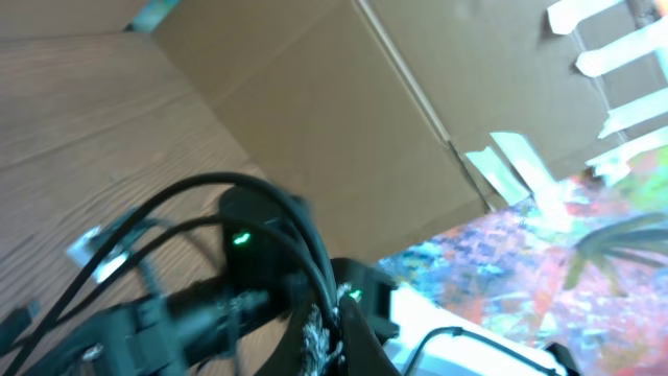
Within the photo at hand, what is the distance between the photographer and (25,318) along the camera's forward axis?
375mm

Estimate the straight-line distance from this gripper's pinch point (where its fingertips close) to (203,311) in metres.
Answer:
0.187

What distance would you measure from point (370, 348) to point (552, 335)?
1.207m

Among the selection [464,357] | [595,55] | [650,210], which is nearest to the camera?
[464,357]

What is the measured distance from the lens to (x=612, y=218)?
0.804m

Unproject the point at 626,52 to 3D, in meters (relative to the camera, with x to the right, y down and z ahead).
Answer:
(0.561, -0.261, 0.646)

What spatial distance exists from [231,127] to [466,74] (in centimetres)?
56.4

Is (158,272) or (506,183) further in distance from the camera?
(506,183)

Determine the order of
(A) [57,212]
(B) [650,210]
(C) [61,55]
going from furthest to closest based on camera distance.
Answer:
1. (B) [650,210]
2. (C) [61,55]
3. (A) [57,212]

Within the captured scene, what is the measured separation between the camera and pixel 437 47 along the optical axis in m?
0.692

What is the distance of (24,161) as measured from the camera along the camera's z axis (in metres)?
0.450

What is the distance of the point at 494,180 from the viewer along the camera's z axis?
80.2cm

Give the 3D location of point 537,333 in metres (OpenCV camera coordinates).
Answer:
(0.605, 0.434, 1.006)

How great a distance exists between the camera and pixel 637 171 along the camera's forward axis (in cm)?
74.3

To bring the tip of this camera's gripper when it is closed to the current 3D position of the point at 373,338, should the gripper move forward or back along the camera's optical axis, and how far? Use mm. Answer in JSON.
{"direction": "back", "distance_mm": 29}

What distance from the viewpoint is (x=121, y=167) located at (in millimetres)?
565

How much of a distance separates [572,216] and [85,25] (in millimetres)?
1118

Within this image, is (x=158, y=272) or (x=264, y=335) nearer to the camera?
(x=158, y=272)

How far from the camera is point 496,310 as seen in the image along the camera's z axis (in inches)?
39.02

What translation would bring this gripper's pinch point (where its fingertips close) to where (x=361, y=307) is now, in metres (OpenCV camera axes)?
(0.022, 0.061, 0.174)

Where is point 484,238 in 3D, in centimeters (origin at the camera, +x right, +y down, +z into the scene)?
(39.3, 13.1, 88.8)

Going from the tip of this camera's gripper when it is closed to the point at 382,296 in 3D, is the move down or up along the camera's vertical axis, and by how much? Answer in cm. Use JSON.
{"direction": "down", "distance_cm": 5.9}

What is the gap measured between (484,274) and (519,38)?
60.3 cm

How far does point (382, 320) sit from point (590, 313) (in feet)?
3.232

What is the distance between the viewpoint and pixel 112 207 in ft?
1.703

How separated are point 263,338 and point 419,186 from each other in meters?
0.493

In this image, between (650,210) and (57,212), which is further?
(650,210)
